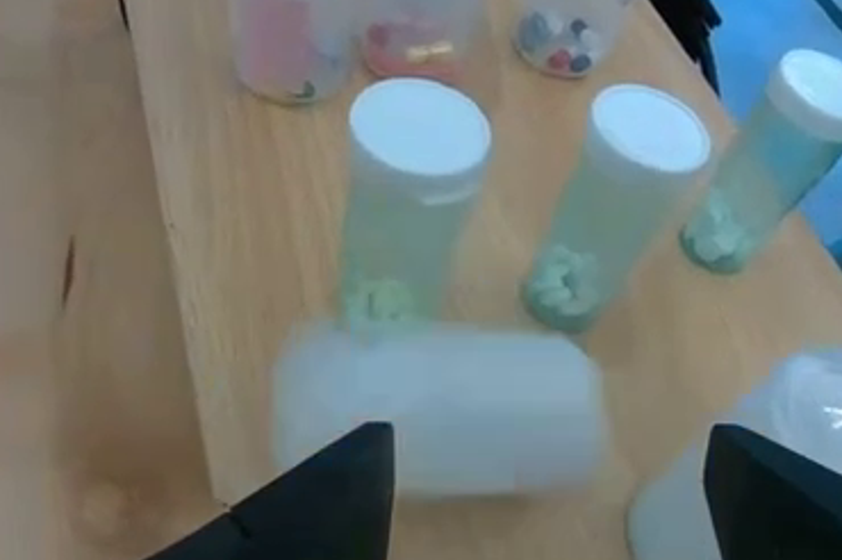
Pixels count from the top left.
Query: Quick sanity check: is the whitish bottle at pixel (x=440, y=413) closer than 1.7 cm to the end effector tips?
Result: no
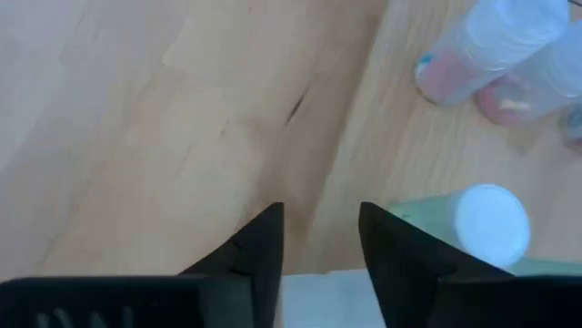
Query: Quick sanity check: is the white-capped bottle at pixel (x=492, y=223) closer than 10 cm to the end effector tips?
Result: yes
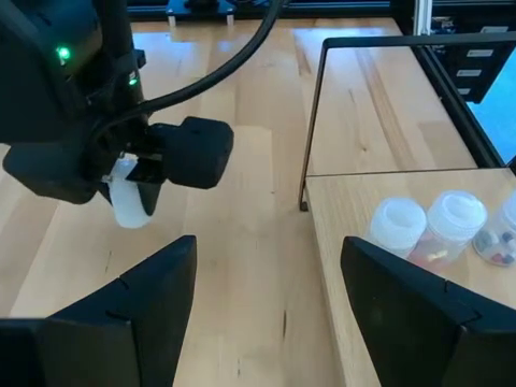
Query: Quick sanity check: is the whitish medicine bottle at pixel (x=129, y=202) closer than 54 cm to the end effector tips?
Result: yes
